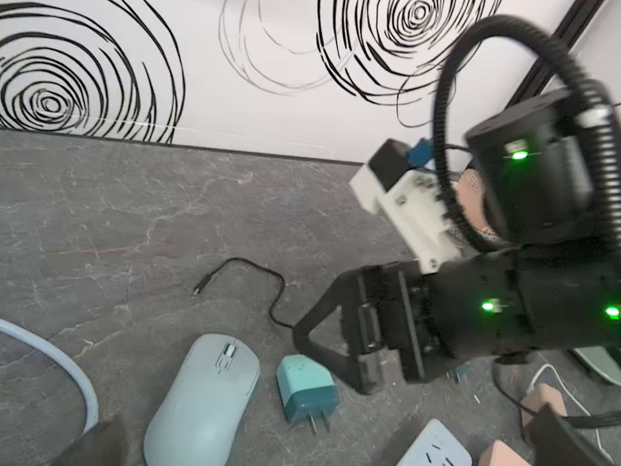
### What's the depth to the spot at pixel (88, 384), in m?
Around 0.332 metres.

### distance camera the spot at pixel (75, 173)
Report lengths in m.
Close to 0.478 metres.

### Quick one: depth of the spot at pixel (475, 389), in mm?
About 477 millimetres.

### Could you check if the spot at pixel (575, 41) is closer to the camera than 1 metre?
yes

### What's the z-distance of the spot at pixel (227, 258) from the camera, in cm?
47.3 centimetres from the camera.

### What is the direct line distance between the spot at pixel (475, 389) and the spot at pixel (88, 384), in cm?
I'd say 37.0 centimetres.

